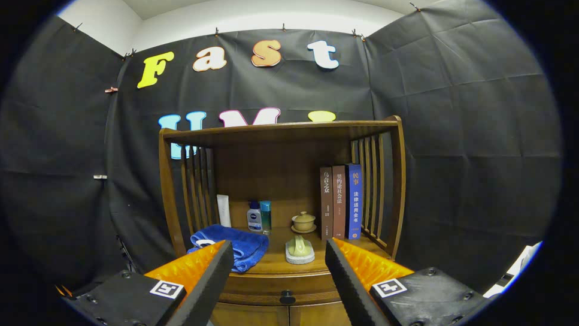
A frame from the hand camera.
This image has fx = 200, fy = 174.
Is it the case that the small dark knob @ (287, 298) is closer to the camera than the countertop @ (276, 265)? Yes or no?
yes
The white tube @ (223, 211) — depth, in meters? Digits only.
0.650
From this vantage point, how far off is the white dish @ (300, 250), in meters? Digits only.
0.453
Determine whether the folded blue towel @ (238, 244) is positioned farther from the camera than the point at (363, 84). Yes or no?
no
